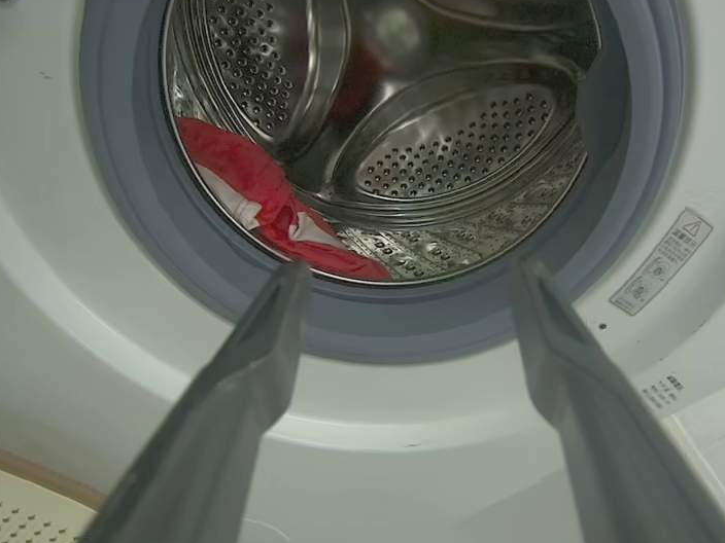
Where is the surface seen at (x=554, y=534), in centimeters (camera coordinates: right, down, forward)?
(42.9, 59.2, 112.5)

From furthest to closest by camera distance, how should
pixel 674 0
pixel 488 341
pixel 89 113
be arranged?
pixel 488 341 → pixel 89 113 → pixel 674 0

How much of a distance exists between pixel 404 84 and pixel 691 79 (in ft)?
1.466

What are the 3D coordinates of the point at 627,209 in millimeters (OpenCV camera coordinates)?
(166, -39, 303)

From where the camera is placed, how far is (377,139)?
27.97 inches

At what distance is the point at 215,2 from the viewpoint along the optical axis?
630 millimetres

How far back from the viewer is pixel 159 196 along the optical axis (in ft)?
1.119

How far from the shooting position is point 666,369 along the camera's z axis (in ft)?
1.160

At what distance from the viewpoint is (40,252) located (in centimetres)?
36.6

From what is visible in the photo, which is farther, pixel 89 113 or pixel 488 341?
pixel 488 341

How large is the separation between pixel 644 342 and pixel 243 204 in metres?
0.341

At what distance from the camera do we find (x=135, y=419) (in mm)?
431

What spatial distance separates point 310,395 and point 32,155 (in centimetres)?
25.7

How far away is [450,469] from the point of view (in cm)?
44.0

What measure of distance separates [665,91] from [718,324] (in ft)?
0.561

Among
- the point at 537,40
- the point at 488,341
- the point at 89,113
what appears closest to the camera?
the point at 89,113

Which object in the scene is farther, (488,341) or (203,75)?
(203,75)

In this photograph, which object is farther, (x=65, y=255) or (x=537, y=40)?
(x=537, y=40)

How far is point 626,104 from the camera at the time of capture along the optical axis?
0.276 meters

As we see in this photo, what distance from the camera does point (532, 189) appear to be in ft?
2.239

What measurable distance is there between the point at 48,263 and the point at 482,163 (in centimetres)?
54.5

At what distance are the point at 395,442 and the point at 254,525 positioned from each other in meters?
0.181

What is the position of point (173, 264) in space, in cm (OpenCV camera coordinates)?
(-12.8, -0.5, 36.4)
